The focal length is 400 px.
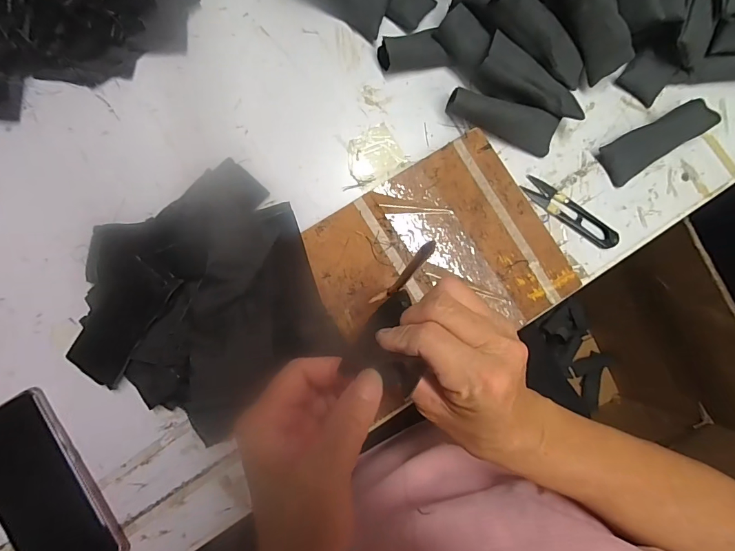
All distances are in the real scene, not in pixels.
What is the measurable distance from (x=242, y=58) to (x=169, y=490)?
401mm

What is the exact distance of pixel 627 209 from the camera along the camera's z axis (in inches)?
15.35

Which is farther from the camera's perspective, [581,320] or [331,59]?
[581,320]

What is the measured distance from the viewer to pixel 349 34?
0.394 meters

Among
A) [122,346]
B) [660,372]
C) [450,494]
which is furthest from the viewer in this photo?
[660,372]

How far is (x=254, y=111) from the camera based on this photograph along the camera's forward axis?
1.261 feet

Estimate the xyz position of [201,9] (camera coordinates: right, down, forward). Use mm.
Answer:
(-161, -258, 389)

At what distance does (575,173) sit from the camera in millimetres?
389

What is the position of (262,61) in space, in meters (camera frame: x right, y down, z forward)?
(-0.101, -0.207, 0.389)

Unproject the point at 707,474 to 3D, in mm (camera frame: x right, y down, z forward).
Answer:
(211, 123, 250)

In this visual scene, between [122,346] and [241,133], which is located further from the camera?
[241,133]

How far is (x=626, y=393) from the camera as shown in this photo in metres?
1.036

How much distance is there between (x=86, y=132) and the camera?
381 mm

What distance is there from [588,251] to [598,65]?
0.170 meters

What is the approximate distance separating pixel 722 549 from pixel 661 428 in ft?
2.608

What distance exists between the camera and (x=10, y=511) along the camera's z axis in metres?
0.341

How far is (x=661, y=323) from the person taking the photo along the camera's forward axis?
82.5cm

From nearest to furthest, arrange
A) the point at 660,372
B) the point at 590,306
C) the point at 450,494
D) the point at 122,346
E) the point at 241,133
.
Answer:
the point at 450,494 → the point at 122,346 → the point at 241,133 → the point at 660,372 → the point at 590,306

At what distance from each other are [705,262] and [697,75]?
39.9cm

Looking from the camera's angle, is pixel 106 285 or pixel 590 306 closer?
pixel 106 285

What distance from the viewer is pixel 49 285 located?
36.6 centimetres

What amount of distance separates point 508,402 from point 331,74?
13.29 inches

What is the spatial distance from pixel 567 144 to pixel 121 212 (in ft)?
1.403
